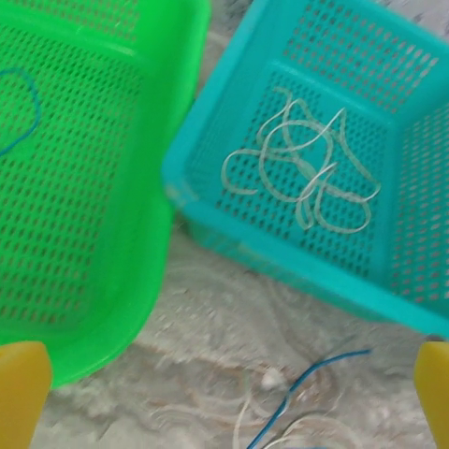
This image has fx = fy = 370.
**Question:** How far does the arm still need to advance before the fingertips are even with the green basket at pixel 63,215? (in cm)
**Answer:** 20.0cm

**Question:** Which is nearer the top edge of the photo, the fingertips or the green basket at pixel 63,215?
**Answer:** the green basket at pixel 63,215

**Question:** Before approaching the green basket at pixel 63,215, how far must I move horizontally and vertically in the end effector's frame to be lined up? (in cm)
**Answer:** 13.6cm left, 4.9cm down

